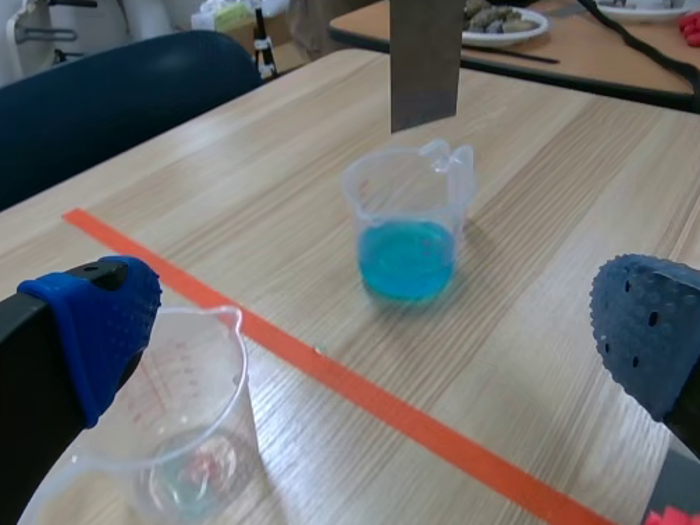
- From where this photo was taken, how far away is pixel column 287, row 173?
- Pixel column 287, row 173 sits about 58.1 cm away.
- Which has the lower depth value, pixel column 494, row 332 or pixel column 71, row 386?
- Pixel column 71, row 386 is in front.
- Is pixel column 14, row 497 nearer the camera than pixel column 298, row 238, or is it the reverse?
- It looks like pixel column 14, row 497 is nearer.
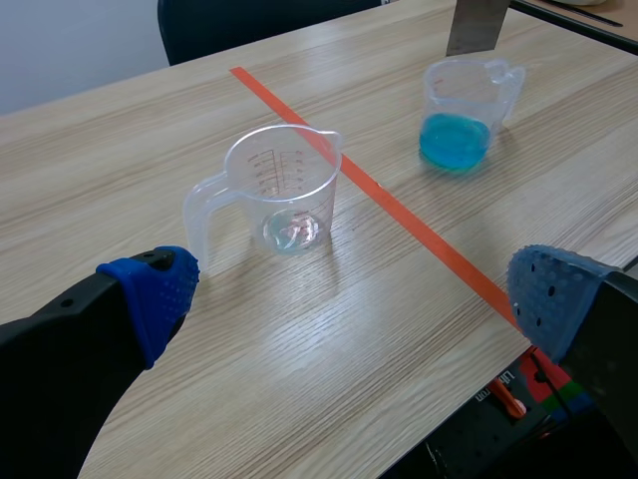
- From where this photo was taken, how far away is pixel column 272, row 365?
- Pixel column 272, row 365 sits about 29.4 cm away.
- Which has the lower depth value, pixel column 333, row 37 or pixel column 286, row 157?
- Pixel column 286, row 157 is in front.
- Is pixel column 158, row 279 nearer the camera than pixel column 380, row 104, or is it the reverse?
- It looks like pixel column 158, row 279 is nearer.
